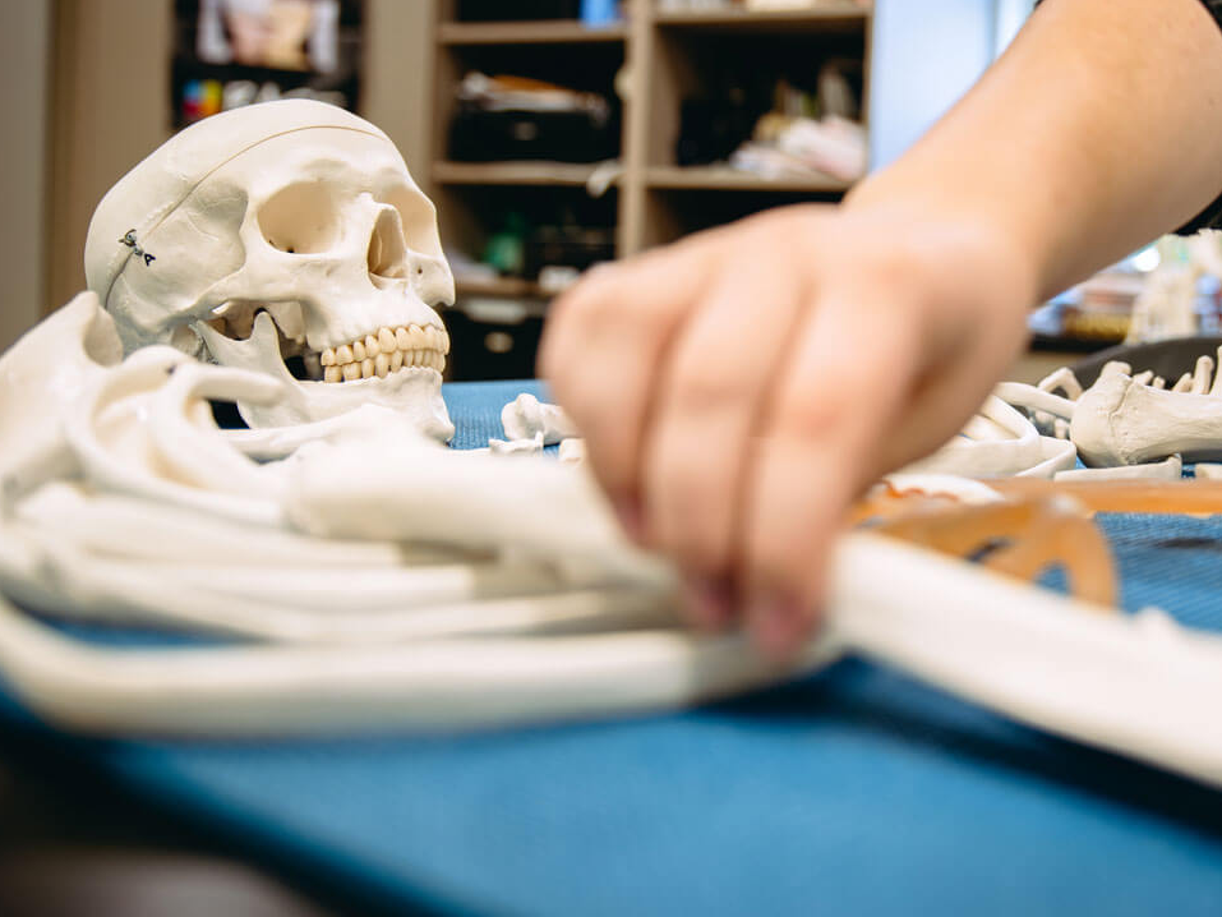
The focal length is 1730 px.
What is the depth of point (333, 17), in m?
2.73
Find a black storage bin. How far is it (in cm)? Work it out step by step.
Position in the image: (533, 134)
Opposite edges: (450, 134), (619, 134)
Size in pixels = 619 - 450 = 169 px
Physical size ≈ 27.6 cm
Distance from the camera = focal length × physical size / size in pixels = 1730 × 27.6 / 169 = 282.5 cm
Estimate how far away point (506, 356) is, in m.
2.83
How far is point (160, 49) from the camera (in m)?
2.56
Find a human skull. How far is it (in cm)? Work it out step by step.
Position in the image: (284, 263)
Opposite edges: (121, 180), (446, 346)
Size in pixels = √((446 - 121)² + (346 - 180)²) = 365 px
Physical size ≈ 20.0 cm
Distance from the camera = focal length × physical size / size in pixels = 1730 × 20.0 / 365 = 94.8 cm
